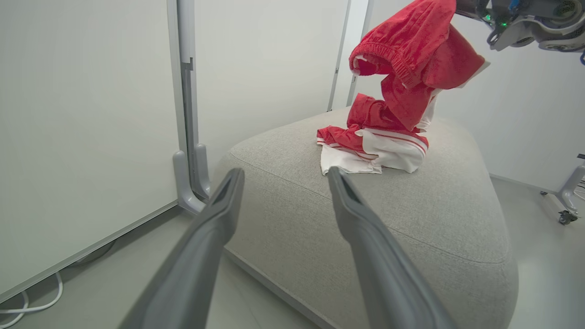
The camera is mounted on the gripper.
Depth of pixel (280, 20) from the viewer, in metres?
0.856 metres.
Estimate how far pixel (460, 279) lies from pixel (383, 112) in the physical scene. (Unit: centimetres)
26.6 centimetres.
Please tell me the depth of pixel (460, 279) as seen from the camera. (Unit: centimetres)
26.6 centimetres.
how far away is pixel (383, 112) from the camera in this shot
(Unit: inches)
15.4 inches.
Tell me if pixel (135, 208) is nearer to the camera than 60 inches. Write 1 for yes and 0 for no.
1
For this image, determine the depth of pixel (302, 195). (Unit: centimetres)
37.4 centimetres.
